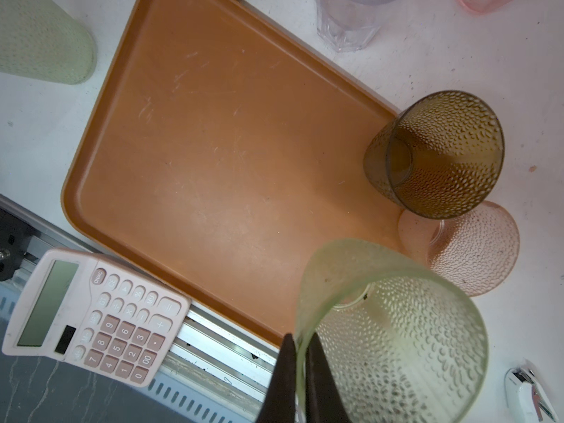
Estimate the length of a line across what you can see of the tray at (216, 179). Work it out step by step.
True span ~ 27.4 cm
Edges: (174, 286), (311, 53)
Span in the image = sqrt((311 - 174)**2 + (286 - 53)**2) = 270 px
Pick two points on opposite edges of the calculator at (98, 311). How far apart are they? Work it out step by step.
True span ~ 12.0 cm
Edges: (85, 368), (111, 259)
Span in the image = sqrt((111 - 85)**2 + (368 - 259)**2) = 112 px
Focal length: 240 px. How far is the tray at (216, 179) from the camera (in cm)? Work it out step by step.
Depth = focal length * true span / span in the image = 240 * 27.4 / 270 = 24.4 cm
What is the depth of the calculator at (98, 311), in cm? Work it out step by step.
Depth = focal length * true span / span in the image = 240 * 12.0 / 112 = 25.7 cm
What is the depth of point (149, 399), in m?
0.298
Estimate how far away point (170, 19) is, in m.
0.230
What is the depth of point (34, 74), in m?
0.200
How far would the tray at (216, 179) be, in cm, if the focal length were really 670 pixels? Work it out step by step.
Depth = focal length * true span / span in the image = 670 * 27.4 / 270 = 68.0 cm
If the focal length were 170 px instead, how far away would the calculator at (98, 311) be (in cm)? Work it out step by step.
Depth = focal length * true span / span in the image = 170 * 12.0 / 112 = 18.2 cm
